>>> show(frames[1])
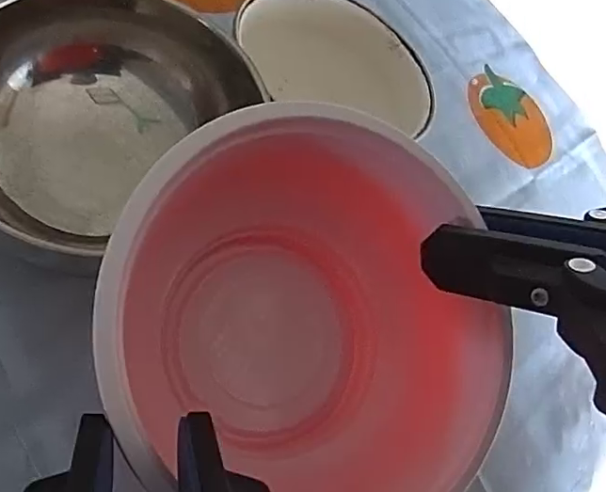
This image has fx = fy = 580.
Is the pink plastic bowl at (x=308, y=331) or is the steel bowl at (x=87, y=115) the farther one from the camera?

steel bowl

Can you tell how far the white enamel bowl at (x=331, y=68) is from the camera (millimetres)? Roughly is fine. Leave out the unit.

313

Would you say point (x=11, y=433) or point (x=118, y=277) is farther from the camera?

point (x=11, y=433)

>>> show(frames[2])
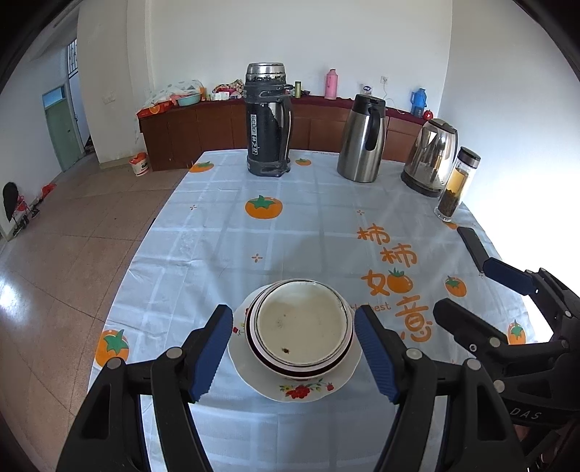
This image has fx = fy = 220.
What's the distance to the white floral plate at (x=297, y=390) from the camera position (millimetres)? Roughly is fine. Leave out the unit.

230

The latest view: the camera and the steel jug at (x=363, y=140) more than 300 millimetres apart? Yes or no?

yes

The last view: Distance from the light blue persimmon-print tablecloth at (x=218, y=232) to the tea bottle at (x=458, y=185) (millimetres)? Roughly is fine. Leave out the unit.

617

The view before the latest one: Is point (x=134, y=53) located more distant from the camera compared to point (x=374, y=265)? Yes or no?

yes

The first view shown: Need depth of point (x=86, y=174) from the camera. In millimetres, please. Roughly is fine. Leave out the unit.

208

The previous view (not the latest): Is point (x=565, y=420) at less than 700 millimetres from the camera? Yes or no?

yes

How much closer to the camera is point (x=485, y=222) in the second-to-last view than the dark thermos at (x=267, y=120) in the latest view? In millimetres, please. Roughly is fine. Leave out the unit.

338

